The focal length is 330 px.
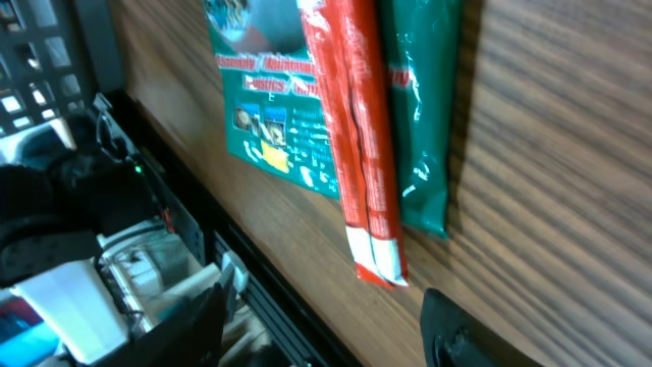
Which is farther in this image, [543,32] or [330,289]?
[330,289]

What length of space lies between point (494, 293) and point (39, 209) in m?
0.306

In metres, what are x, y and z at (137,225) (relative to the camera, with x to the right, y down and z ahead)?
(-0.179, 0.042, 0.317)

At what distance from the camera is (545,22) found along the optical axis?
0.085 meters

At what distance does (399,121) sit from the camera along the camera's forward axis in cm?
11.2

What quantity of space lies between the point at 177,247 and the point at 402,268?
28.4 centimetres

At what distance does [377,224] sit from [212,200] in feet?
0.710

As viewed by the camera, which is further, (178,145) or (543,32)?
(178,145)

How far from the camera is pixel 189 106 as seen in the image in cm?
26.0

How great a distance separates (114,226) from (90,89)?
5.83 inches

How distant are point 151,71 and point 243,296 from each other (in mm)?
215

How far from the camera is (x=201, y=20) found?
0.200m

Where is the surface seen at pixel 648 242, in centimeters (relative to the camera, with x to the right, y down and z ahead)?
(8.7, 1.6, 8.8)

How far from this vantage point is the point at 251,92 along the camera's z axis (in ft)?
0.550

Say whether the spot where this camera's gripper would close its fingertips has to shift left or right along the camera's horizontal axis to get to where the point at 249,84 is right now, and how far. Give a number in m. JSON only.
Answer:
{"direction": "left", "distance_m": 0.037}

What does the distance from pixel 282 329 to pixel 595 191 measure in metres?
0.228

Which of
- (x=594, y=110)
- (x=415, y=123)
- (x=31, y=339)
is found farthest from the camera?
(x=31, y=339)

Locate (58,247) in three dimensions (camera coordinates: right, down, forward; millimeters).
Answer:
(-203, 49, 251)

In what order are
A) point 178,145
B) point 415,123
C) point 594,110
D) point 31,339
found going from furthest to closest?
point 31,339 → point 178,145 → point 415,123 → point 594,110

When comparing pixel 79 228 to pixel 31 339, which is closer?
pixel 79 228

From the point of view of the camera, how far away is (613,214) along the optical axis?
0.091m

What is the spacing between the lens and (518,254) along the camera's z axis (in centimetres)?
11.5

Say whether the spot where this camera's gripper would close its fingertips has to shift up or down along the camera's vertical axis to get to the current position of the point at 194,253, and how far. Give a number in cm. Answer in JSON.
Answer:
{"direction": "down", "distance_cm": 3.1}

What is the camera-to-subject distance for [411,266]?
15.6 cm

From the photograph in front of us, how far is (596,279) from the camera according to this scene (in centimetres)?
10.0

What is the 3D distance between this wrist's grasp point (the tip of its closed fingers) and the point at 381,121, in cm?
6.0

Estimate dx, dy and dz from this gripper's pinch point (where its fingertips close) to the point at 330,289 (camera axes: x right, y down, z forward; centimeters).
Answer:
(0.5, 3.5, 12.3)
